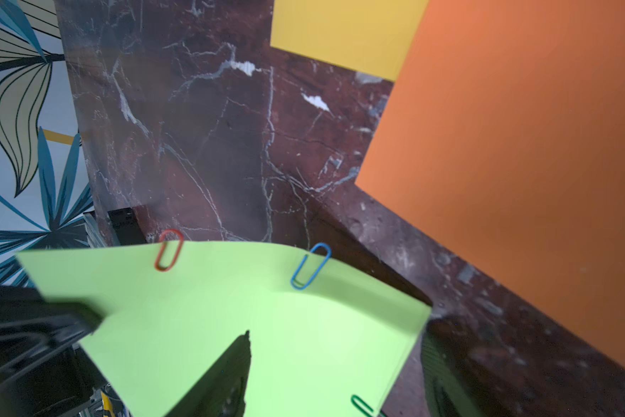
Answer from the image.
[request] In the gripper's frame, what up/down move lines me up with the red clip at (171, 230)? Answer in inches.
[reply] You'd move 1.2 in down.
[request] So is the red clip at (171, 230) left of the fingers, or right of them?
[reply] I'm going with left.
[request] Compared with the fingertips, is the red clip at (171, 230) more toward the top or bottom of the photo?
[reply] The red clip at (171, 230) is nearer the top of the photo than the fingertips.
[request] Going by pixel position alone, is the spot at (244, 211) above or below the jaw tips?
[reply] In the picture, the spot at (244, 211) is above the jaw tips.
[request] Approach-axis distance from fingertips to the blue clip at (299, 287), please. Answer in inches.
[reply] Around 1.2 in forward.
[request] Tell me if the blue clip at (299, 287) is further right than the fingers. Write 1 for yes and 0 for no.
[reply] 0
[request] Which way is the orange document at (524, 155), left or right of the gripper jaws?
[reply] Right!
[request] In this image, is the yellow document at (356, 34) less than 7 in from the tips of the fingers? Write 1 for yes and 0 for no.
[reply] 1
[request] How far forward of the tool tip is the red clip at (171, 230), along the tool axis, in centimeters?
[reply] About 13.3 cm, forward only.
